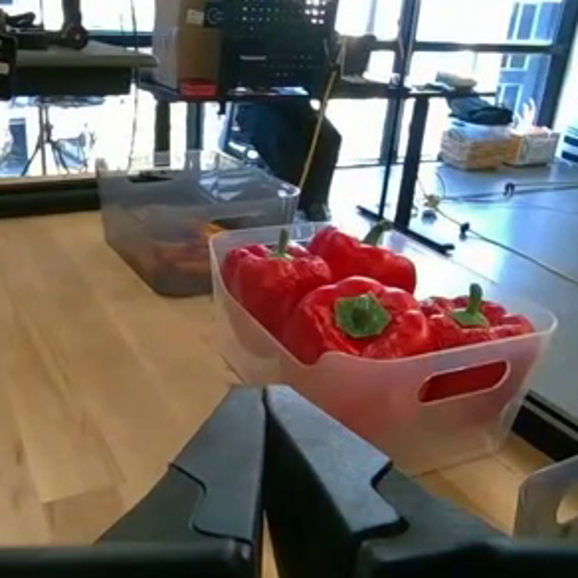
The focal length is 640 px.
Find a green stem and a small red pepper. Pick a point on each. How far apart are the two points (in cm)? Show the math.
Green stem: at (363, 319), depth ≈ 33.4 cm
Small red pepper: at (353, 254), depth ≈ 42.1 cm
Difference in the image plane ≈ 4.3 cm
Depth difference = 42.1 - 33.4 = 8.7 cm
Straight-line distance = sqrt(difference in the image plane^2 + depth difference^2) = sqrt(4.3^2 + 8.7^2) = 9.7 cm
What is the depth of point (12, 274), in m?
0.577
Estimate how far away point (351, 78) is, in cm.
275.2
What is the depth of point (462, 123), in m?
4.866
